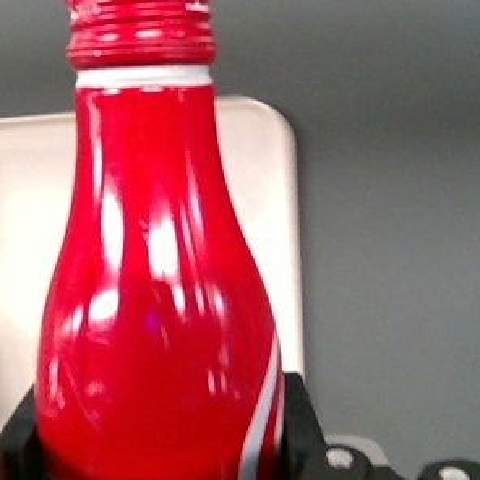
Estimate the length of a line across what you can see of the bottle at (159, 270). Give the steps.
Physical size ≈ 3.9 cm
Edges: (55, 270), (257, 270)
Size in the image = 257 - 55 = 202 px
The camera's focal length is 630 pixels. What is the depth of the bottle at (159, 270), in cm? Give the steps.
Depth = focal length × physical size / size in the image = 630 × 3.9 / 202 = 12.2 cm
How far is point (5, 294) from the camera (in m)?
0.505
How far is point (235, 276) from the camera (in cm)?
11.9
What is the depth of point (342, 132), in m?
0.456
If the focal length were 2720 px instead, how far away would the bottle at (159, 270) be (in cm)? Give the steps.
Depth = focal length × physical size / size in the image = 2720 × 3.9 / 202 = 52.5 cm
